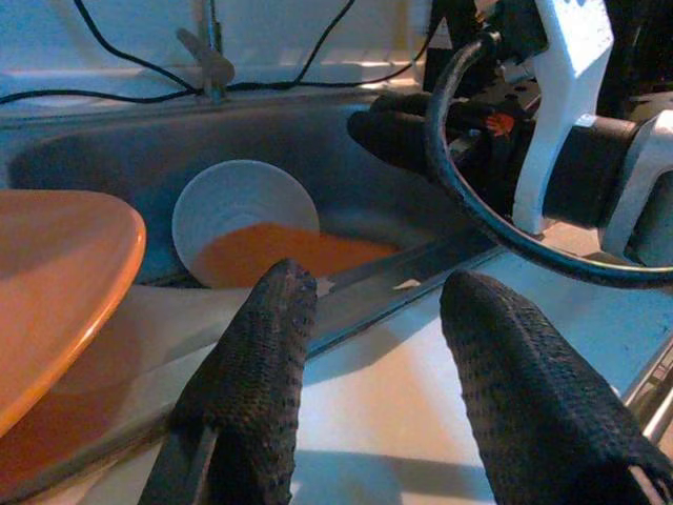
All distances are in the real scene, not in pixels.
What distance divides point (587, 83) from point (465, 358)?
0.121 metres

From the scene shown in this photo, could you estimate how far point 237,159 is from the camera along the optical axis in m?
0.554

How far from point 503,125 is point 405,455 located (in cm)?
12.8

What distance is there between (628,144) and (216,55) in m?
0.452

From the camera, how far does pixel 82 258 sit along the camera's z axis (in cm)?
15.3

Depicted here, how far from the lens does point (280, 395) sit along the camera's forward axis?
2.55 inches

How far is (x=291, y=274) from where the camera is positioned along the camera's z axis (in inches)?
3.62

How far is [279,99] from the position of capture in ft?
1.948

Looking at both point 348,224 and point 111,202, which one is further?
point 348,224

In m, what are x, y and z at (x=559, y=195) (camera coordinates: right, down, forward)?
(0.087, -0.025, 0.165)

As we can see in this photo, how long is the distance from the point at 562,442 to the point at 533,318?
2.3 centimetres

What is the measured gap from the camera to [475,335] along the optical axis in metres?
0.080

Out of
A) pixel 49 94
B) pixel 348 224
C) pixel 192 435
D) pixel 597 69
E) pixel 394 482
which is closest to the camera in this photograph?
pixel 192 435

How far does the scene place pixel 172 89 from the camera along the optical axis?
535 millimetres

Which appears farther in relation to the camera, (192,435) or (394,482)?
(394,482)

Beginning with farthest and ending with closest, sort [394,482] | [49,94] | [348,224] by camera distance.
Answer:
1. [348,224]
2. [49,94]
3. [394,482]

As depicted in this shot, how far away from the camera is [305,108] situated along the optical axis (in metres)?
0.585

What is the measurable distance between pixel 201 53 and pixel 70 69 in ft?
0.476

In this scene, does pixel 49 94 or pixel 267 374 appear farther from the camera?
pixel 49 94

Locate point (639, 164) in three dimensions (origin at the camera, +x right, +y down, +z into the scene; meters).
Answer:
(0.104, -0.033, 0.145)

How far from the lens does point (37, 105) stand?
0.466m

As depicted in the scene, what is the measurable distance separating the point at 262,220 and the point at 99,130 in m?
0.198

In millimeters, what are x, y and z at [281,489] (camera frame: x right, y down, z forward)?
(-8, 34, 64)
